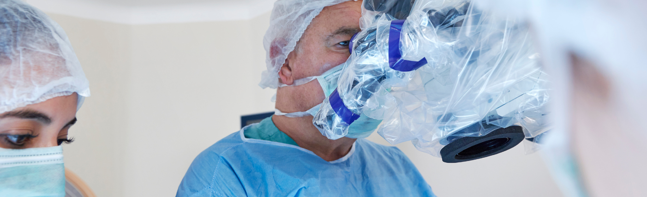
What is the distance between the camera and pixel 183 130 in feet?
8.22

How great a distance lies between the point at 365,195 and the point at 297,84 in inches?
13.7

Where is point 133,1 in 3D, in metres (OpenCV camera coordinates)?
(-1.06, -0.54, 2.53)

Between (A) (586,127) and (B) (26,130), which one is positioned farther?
(B) (26,130)

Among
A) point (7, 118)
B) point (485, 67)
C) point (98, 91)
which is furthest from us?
point (98, 91)

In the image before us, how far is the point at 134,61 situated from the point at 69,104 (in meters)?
1.82

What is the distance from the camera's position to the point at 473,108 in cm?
62

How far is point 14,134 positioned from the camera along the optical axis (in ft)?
2.49

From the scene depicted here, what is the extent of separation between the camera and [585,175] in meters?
0.30

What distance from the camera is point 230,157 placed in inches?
41.9

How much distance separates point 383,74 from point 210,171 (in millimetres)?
491

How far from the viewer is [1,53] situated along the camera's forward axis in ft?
2.41

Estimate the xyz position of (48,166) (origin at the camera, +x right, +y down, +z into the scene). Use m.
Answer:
(-0.49, 0.12, 0.81)

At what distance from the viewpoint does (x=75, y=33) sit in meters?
2.28

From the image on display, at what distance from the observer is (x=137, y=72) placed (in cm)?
252

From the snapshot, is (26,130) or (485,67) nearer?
(485,67)

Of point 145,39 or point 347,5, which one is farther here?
point 145,39

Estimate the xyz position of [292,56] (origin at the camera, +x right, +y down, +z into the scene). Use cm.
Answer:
(-8, -12, 120)

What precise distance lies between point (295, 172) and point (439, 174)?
37.0 inches

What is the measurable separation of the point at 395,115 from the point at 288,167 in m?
0.39

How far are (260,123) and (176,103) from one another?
140cm

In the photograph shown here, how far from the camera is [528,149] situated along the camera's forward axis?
0.83 meters

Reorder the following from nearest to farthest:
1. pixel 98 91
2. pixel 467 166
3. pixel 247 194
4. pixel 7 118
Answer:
pixel 7 118 → pixel 247 194 → pixel 467 166 → pixel 98 91
